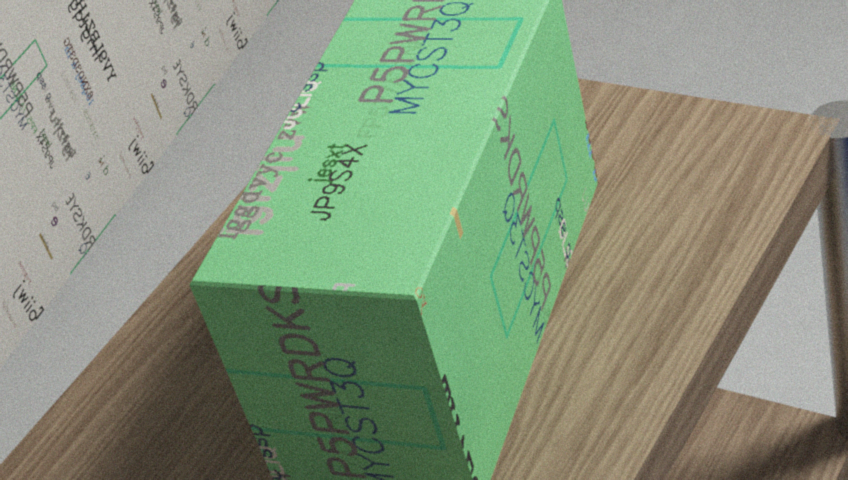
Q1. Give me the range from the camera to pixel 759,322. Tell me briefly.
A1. I'd say 125.6 cm.

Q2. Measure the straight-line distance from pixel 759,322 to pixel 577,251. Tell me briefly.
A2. Looks like 79.8 cm.

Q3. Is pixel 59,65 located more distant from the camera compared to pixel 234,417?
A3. yes

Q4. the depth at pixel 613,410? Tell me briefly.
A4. It's about 43.8 cm away.

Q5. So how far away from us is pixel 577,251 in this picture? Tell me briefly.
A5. 48.8 cm or so.

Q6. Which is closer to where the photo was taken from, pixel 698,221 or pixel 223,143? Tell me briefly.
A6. That would be pixel 698,221.

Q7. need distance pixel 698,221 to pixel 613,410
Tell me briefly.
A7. Around 7.6 cm.

